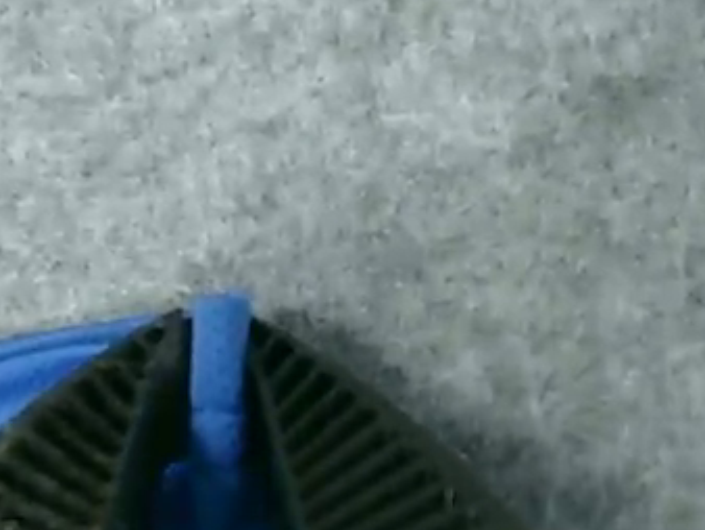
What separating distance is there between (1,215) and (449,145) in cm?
6.3

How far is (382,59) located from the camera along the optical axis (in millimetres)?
127

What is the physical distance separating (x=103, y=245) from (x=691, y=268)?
0.255 feet

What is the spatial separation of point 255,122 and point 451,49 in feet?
0.09

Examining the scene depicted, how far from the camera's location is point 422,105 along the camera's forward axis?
0.13 m

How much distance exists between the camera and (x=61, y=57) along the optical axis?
0.424ft

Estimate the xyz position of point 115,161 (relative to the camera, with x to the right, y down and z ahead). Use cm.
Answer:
(-3.3, -1.4, 12.9)

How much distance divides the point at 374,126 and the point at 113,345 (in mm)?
45

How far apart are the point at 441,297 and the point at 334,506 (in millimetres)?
40

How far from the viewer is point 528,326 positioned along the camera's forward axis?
12.7 centimetres

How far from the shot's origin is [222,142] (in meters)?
0.13

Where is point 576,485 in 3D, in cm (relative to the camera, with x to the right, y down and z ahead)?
(2.9, 2.8, 12.7)

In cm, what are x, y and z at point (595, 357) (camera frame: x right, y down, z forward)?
(3.1, 1.2, 12.6)

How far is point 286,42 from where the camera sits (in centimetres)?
12.8

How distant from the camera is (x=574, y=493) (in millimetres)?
127

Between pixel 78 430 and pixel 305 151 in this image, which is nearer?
pixel 78 430

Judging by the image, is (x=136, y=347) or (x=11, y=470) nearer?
(x=11, y=470)

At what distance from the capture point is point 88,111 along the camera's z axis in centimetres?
12.9

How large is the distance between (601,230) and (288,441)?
5.1cm

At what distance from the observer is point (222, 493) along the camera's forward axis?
4.71 inches

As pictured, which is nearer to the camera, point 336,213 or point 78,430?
point 78,430
